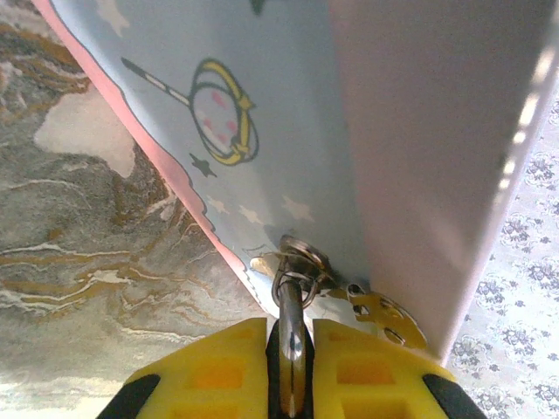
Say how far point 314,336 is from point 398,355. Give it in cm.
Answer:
Roughly 1.9 centimetres.
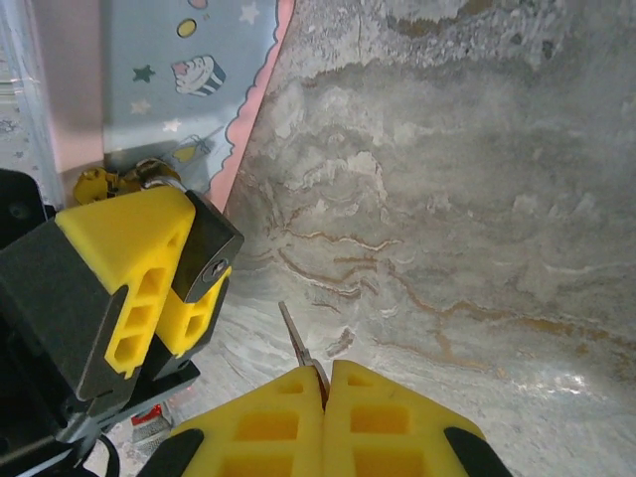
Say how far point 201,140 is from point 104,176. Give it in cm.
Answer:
Roughly 3.9 centimetres.
